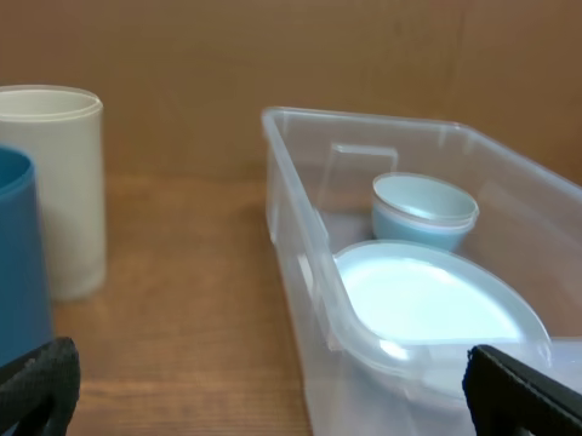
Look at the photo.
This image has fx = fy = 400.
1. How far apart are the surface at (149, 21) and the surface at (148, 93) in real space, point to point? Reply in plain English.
The Euclidean distance from the surface at (149, 21) to the surface at (148, 93) measures 9.2 centimetres.
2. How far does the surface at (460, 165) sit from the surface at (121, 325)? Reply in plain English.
Straight-line distance, the surface at (121, 325) to the surface at (460, 165): 44.7 centimetres.
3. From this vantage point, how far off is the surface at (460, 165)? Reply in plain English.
The distance between the camera and the surface at (460, 165) comes out to 52.7 centimetres.
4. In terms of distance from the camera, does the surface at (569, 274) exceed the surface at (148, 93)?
no
